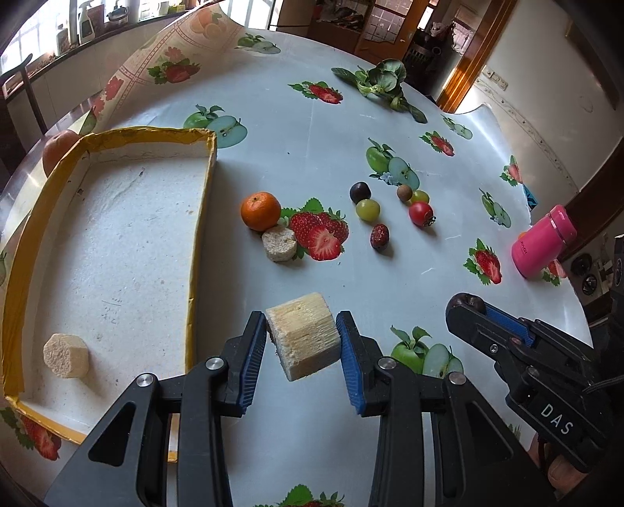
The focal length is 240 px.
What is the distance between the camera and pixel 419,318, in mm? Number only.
205

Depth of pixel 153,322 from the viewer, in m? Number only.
0.155

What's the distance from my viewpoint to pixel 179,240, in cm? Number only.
19.2

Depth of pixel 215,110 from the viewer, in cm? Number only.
27.5

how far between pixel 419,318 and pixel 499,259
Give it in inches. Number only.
8.4

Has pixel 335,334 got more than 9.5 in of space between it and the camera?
no

